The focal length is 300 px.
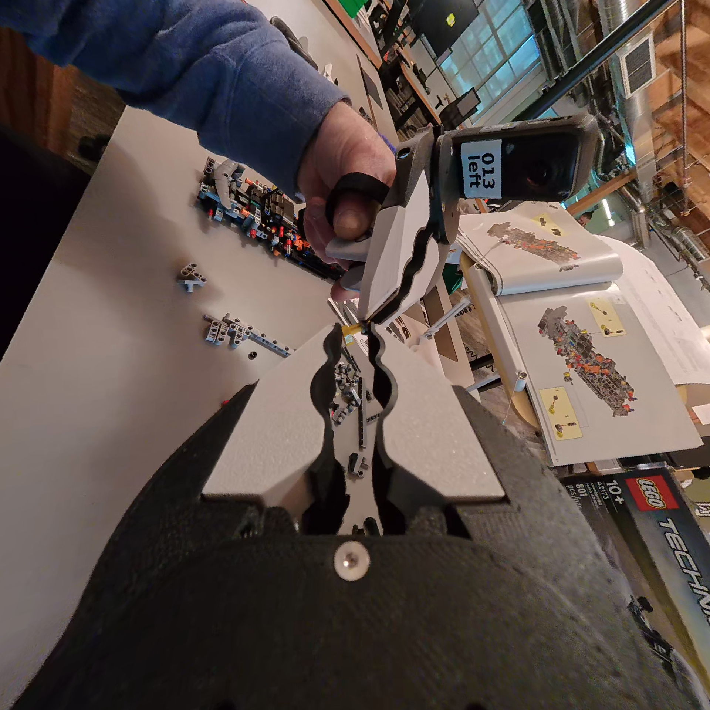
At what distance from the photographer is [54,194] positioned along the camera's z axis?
1.030 feet

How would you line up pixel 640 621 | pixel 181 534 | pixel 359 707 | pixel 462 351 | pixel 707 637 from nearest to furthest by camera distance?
pixel 359 707
pixel 181 534
pixel 707 637
pixel 640 621
pixel 462 351

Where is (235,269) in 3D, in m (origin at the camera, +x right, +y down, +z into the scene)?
(-0.144, -0.104, 0.359)

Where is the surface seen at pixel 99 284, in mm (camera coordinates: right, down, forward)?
(-215, -59, 251)

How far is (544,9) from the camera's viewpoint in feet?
15.97

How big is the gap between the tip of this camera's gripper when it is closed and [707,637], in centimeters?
54.9

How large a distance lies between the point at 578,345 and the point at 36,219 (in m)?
0.63

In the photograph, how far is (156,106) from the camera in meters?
0.22

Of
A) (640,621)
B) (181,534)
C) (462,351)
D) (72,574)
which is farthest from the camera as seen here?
(462,351)

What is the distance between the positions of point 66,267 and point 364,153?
0.25 m

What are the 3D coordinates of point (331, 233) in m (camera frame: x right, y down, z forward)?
(-0.018, -0.091, 0.222)

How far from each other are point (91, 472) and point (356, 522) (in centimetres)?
24.9

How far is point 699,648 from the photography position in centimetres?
33.7

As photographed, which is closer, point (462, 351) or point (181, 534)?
point (181, 534)

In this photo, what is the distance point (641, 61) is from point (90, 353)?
21.567 ft

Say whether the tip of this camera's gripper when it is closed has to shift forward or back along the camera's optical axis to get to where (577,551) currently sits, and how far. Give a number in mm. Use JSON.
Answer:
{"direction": "back", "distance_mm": 98}

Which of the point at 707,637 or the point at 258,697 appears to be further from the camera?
the point at 707,637

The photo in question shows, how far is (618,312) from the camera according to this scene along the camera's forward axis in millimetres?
438

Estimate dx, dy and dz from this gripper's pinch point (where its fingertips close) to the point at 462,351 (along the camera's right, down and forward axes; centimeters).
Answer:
(27.7, 0.6, 61.9)

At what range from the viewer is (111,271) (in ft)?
0.86

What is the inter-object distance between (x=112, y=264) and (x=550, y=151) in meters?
0.35

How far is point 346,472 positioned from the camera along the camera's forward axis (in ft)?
1.16

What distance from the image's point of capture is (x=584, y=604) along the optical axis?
1.88 inches

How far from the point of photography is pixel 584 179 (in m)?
0.19

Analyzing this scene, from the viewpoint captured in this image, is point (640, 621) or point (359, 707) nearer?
point (359, 707)

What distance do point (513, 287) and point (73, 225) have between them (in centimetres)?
51.6

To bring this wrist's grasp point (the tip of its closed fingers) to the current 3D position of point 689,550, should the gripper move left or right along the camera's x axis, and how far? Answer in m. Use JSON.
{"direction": "right", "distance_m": 0.402}
